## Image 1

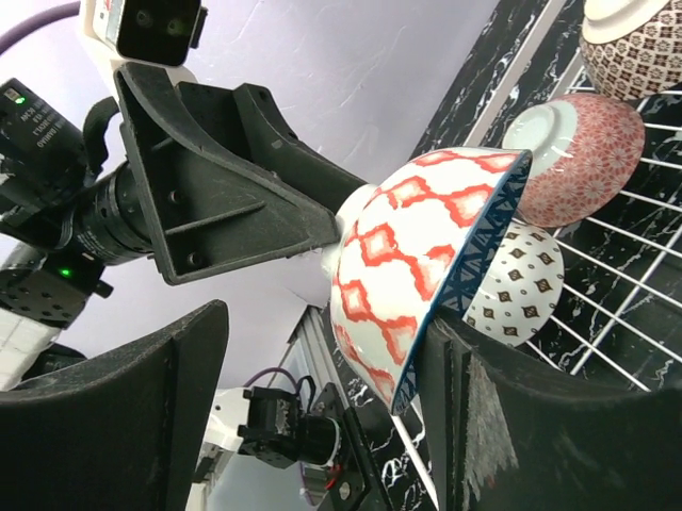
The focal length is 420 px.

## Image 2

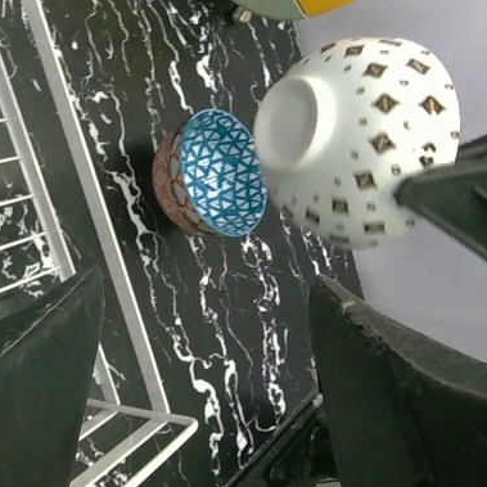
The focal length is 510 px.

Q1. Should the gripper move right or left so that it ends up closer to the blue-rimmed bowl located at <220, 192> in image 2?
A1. Right

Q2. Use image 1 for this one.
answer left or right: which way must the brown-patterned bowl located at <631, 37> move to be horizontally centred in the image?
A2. Left

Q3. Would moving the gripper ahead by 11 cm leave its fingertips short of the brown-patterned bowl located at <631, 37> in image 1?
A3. Yes

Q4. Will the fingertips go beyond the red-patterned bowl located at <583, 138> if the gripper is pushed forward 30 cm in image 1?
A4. Yes

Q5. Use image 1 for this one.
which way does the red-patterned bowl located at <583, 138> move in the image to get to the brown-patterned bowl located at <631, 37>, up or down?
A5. Up

